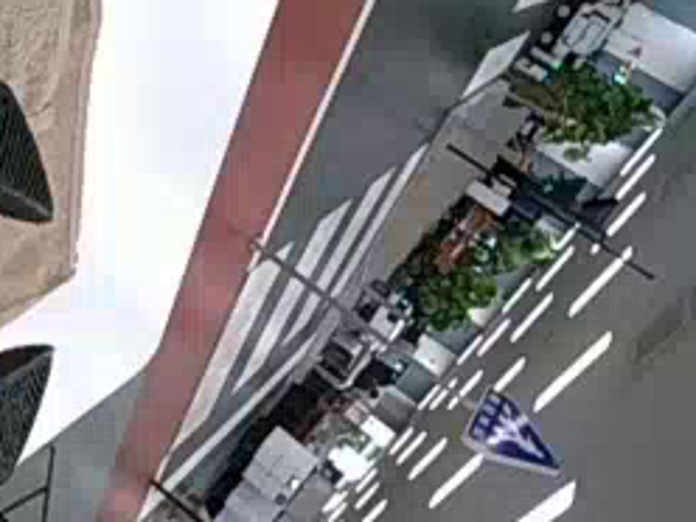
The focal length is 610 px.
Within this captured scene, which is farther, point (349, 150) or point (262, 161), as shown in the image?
point (349, 150)

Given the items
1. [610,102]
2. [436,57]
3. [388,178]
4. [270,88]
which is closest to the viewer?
[270,88]

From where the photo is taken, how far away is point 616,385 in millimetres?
5678

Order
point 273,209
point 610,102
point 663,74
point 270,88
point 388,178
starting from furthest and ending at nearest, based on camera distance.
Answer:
point 663,74 > point 610,102 > point 388,178 > point 273,209 > point 270,88

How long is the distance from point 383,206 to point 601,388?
2.69m

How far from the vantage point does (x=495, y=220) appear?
1336.3 cm

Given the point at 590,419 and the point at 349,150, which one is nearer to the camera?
the point at 349,150

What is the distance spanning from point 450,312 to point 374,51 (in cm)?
788.1

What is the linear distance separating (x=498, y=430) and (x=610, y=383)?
3.09m

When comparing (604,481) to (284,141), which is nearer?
(284,141)

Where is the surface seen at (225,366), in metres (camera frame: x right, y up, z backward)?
(-1.027, -0.880, -4.968)

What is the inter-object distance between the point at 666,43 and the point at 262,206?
1229.9 cm

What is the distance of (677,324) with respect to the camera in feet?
17.74

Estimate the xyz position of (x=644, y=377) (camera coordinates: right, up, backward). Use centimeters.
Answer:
(235.8, -94.9, -523.5)

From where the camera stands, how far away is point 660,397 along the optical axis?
471.0 cm

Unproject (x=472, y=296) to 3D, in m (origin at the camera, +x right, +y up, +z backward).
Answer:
(2.181, -0.640, -11.310)

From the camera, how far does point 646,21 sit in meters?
13.10

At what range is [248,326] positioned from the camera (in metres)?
4.82

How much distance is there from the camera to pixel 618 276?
8.17 m

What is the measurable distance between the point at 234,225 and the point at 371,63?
123.1 cm

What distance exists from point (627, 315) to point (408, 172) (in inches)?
107.73

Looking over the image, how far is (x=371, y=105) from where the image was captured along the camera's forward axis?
4076mm

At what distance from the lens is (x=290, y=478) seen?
8.42m
